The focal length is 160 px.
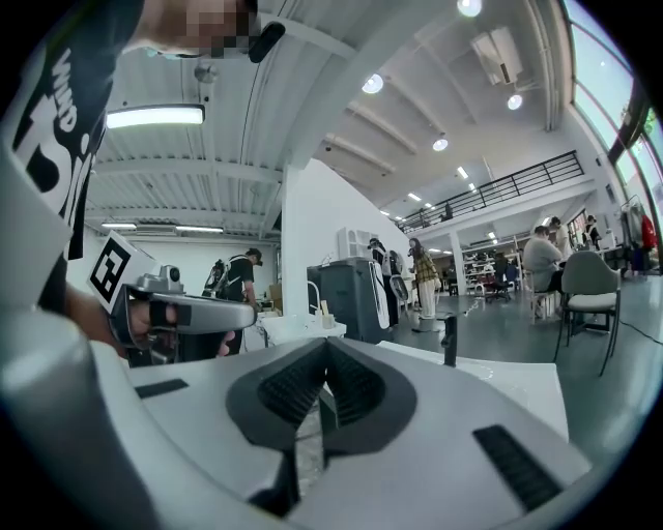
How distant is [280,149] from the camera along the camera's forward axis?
5.981ft

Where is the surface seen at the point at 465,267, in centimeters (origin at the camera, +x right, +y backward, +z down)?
(471.7, -445.4, 18.2)

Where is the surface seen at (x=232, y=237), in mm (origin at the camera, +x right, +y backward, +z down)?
(-2906, -4210, -741)

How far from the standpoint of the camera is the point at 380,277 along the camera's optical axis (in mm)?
1712

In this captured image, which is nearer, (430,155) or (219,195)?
(219,195)

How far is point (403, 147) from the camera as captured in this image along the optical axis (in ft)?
16.915

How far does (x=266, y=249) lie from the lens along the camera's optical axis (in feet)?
14.235

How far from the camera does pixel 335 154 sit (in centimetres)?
530.6

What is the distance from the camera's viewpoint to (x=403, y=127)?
13.388 ft

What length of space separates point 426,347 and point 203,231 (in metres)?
4.808

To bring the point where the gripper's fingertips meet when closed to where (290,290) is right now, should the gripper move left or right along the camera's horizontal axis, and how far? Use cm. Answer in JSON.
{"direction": "left", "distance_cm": 40.4}

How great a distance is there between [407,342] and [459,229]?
4961 millimetres

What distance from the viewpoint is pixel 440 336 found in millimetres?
1691

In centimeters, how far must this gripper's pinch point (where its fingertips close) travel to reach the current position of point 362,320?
143.4

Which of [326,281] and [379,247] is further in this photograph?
[379,247]

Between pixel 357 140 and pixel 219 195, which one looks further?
pixel 357 140

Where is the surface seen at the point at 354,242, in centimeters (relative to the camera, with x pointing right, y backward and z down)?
(48.0, -300.0, -38.2)

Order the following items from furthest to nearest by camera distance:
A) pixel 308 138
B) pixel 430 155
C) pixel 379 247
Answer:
1. pixel 430 155
2. pixel 379 247
3. pixel 308 138

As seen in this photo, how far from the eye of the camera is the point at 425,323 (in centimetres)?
235.8

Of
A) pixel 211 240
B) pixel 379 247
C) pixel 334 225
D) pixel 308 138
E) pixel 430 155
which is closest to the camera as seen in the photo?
pixel 308 138

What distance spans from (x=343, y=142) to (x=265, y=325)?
6305 millimetres

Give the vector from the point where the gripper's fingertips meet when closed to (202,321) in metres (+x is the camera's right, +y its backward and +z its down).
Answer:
(-0.115, -0.014, 0.004)

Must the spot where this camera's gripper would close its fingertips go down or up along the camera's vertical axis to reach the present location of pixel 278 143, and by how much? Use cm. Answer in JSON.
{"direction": "up", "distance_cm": 161.7}

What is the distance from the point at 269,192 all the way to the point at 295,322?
8.279 ft

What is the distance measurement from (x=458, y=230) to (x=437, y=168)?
8.004 ft

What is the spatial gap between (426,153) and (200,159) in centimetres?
700.6

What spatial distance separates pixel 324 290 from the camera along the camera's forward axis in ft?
5.658
